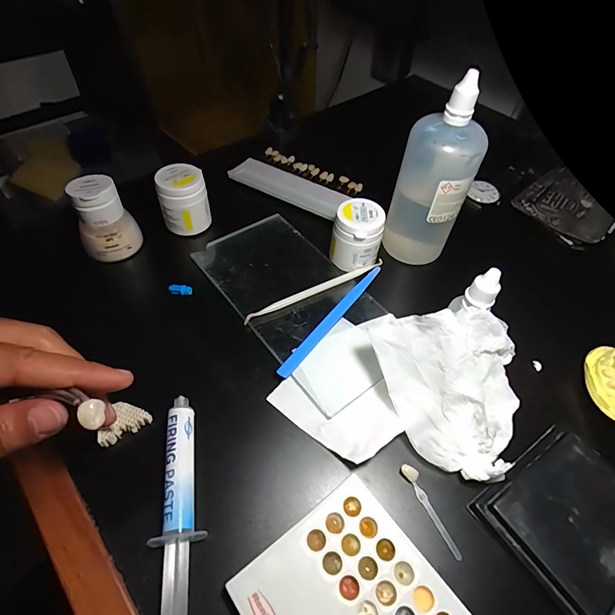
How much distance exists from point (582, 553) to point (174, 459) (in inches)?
9.43

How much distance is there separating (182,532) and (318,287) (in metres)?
0.202

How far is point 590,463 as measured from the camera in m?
0.248

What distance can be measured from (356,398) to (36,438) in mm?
189

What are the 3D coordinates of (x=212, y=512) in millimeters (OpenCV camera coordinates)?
(-97, 212, 399)

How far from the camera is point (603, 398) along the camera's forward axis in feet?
0.912

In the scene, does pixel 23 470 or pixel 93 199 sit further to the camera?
pixel 93 199

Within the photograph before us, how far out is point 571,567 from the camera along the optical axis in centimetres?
21.2

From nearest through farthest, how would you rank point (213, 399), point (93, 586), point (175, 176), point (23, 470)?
point (93, 586) < point (23, 470) < point (175, 176) < point (213, 399)

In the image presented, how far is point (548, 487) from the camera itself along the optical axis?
0.237 metres

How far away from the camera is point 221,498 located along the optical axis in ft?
1.325

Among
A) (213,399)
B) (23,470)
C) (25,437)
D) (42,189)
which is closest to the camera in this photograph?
(25,437)

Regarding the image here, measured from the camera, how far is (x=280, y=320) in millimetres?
318

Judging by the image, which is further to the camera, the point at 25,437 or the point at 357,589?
the point at 357,589

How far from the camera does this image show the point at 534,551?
21.7cm

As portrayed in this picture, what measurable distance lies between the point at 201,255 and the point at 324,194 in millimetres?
156

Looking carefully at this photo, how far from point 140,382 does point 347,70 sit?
1.964ft

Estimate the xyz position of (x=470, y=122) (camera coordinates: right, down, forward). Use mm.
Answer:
(121, -137, 288)

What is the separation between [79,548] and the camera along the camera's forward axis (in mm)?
209

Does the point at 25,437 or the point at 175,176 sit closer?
the point at 25,437

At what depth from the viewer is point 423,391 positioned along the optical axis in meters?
0.264

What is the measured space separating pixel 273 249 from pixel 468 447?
0.762ft

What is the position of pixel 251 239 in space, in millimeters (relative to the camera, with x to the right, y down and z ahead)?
(-54, -66, 377)
